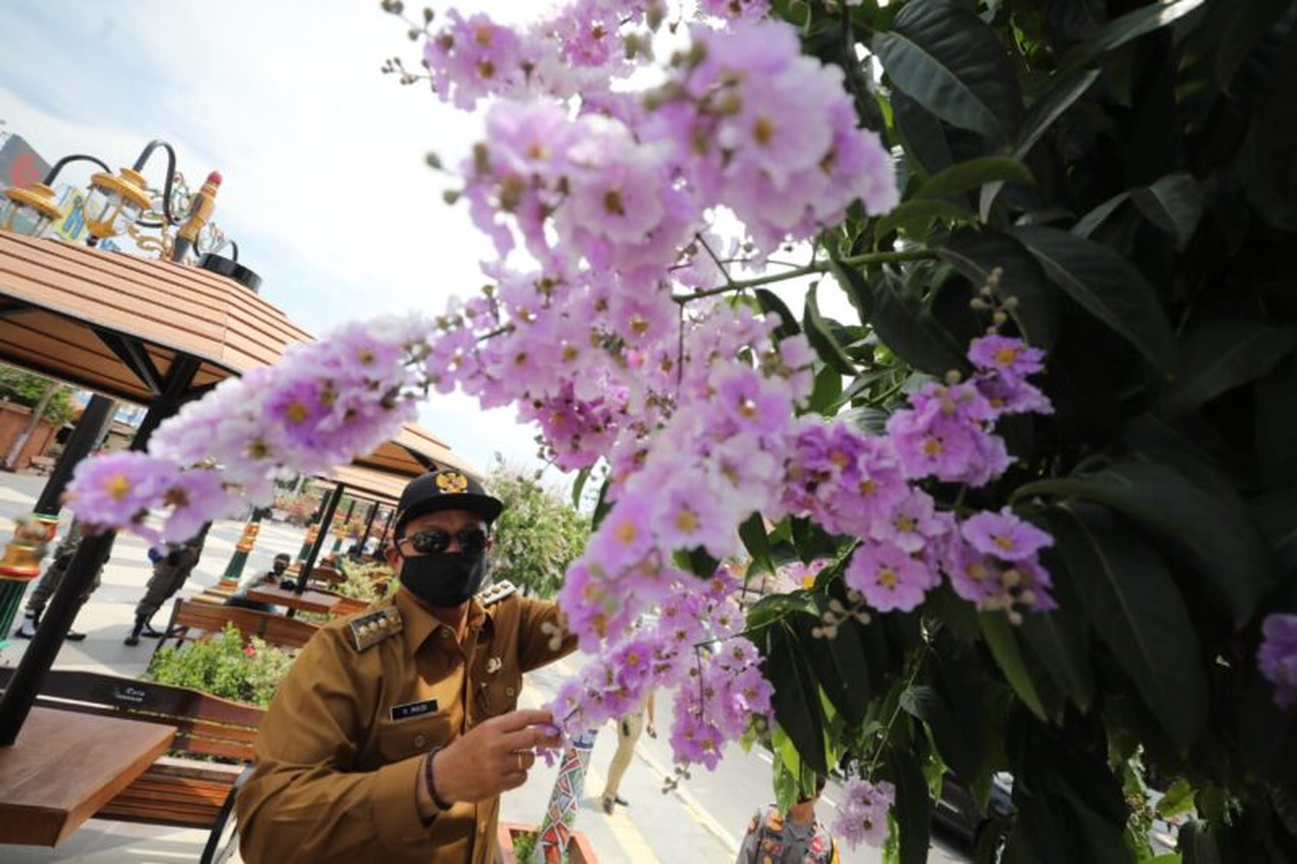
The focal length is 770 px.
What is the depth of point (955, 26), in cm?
61.2
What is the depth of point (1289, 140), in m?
0.55
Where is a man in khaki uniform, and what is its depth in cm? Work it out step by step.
Location: (407, 704)
Edges: (326, 859), (498, 503)
Size in the image = √((498 − 326)² + (859 − 503)²) = 395 px
Actual size ≈ 58.6 cm
Depth = focal length × actual size / size in the image = 770 × 58.6 / 395 = 114.2 cm
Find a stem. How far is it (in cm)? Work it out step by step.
Location: (808, 273)
Edges: (672, 299), (934, 253)
Size in the image = √((934 − 672)² + (299 − 253)²) = 266 px
Actual size ≈ 20.7 cm
Depth = focal length × actual size / size in the image = 770 × 20.7 / 266 = 59.9 cm
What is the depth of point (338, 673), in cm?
111.6
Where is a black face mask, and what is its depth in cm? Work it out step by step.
Location: (445, 577)
Edges: (401, 579), (485, 574)
Size in the image = √((485 − 401)² + (579 − 574)²) = 84 px
Actual size ≈ 14.2 cm
Depth = focal length × actual size / size in the image = 770 × 14.2 / 84 = 130.2 cm
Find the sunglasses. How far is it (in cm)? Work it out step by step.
Location: (445, 540)
Edges: (396, 542), (485, 540)
Size in the image = √((485 − 396)² + (542 − 540)²) = 89 px
Actual size ≈ 15.1 cm
Depth = focal length × actual size / size in the image = 770 × 15.1 / 89 = 130.6 cm
